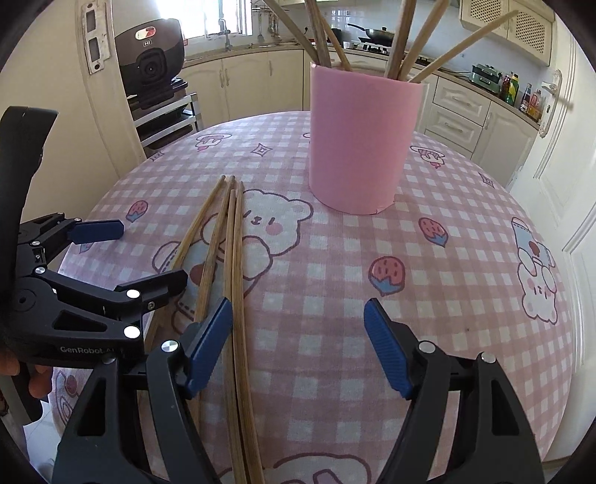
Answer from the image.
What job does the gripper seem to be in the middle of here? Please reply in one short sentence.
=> It seems to be moving wooden chopsticks between the table and a holder.
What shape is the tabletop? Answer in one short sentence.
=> The tabletop looks round.
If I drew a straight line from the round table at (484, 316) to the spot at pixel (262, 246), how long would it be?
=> ~16.7 cm
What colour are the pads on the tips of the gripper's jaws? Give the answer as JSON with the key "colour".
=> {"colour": "blue"}
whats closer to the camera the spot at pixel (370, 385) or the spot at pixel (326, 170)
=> The spot at pixel (370, 385)
